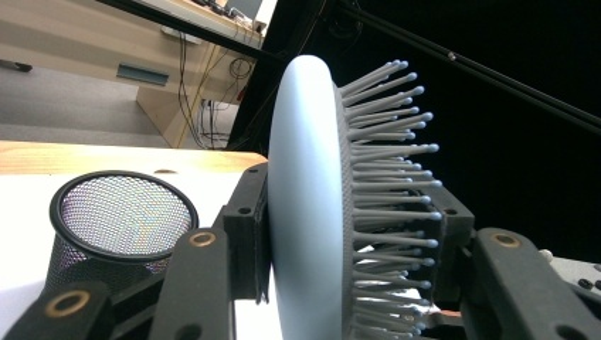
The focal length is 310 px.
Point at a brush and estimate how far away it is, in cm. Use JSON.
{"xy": [352, 247], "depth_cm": 7.6}
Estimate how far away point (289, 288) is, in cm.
7.5
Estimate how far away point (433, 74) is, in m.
1.122
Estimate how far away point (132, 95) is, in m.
1.975
